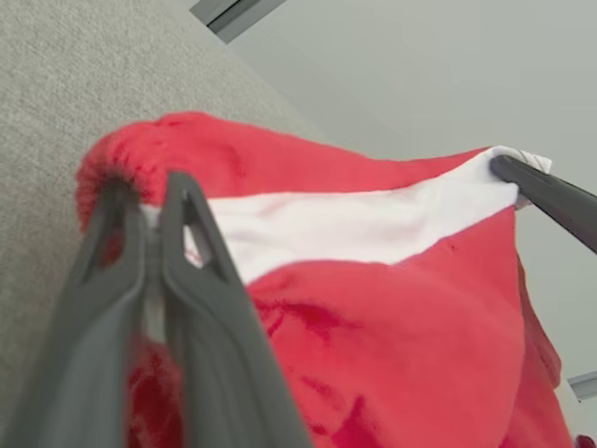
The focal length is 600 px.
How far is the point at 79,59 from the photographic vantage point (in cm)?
19.2

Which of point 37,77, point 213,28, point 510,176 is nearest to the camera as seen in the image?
point 37,77

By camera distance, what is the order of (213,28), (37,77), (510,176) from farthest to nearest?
(213,28), (510,176), (37,77)

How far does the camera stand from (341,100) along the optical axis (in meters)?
0.74

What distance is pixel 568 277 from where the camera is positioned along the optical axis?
3.456 ft

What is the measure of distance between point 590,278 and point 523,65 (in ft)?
1.51

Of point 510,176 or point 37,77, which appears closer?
point 37,77

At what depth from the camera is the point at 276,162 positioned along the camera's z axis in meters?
0.18

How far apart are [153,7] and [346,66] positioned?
1.489ft

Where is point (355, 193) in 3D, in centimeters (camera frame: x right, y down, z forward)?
(2.0, -1.1, 21.8)

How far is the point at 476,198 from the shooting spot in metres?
0.29

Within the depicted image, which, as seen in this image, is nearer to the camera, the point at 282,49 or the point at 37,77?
the point at 37,77

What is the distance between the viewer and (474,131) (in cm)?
80.2

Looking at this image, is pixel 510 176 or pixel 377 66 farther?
pixel 377 66

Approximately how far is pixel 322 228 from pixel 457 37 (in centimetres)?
57.0

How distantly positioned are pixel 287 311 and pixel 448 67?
2.029 feet

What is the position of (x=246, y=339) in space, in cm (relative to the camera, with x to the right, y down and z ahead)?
(-0.6, 1.3, 7.3)

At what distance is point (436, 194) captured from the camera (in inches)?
10.38

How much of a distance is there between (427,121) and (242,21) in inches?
10.82

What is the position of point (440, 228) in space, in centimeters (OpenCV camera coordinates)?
(5.4, 0.1, 25.1)

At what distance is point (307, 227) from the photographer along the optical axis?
182 mm

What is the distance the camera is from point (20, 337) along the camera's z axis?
0.13m

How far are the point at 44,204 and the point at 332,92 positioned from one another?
0.61 m
